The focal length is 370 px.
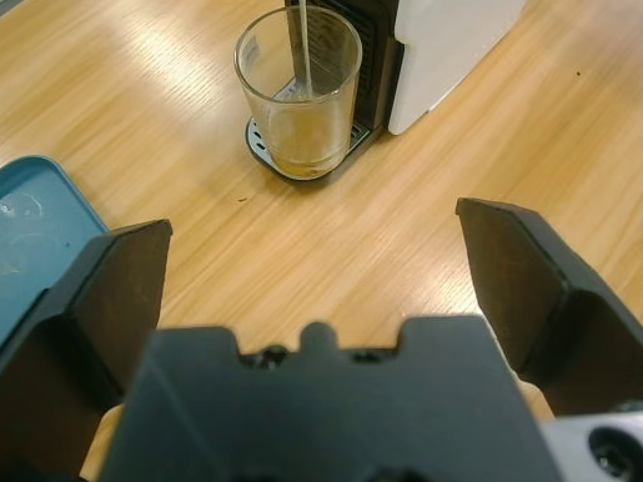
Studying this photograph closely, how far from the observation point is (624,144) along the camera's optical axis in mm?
312

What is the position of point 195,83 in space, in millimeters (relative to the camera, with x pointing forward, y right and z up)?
(344, -118, 147)

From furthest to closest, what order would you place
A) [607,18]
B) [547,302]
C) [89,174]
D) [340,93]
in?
[607,18], [89,174], [340,93], [547,302]

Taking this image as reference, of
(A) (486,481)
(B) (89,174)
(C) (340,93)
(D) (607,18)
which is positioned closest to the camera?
(A) (486,481)

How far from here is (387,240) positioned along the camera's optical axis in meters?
0.287

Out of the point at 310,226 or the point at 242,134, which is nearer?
the point at 310,226

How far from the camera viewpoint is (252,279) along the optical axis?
0.278 meters

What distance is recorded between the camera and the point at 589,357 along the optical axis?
0.074m

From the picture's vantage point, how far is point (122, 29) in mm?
370

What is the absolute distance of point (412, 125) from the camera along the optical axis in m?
0.323

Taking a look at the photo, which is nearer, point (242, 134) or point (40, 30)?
point (242, 134)

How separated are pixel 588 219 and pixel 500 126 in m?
0.101

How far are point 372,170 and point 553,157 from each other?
0.147m

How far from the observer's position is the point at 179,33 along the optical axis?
0.366m

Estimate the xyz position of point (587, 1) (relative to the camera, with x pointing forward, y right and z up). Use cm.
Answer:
(36.9, 26.1, 23.5)

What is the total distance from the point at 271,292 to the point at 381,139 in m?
0.159

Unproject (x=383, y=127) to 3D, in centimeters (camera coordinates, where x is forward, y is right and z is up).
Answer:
(30.3, 5.0, 9.1)

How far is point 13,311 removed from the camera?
27.1 cm

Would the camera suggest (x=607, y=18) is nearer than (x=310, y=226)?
No

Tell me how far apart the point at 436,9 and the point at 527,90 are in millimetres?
169

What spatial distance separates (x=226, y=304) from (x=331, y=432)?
24.0 cm

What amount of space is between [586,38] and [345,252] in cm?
31.0

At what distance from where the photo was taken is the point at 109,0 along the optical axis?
0.386 meters
